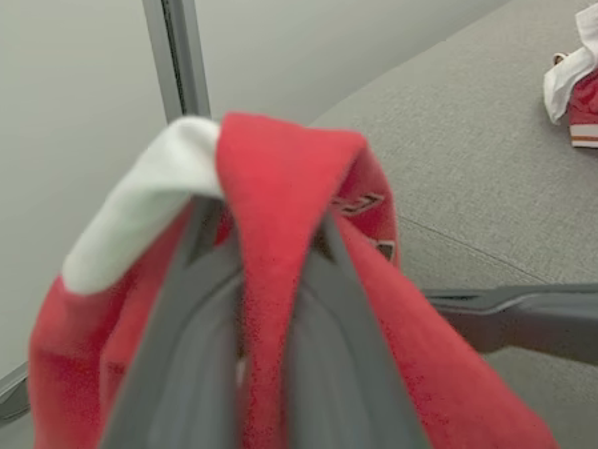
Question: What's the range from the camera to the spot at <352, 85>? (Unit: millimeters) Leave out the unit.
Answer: 1070

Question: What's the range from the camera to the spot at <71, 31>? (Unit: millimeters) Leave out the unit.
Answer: 653

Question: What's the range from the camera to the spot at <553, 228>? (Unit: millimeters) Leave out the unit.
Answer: 458

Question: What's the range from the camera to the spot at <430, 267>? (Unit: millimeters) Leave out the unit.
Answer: 492

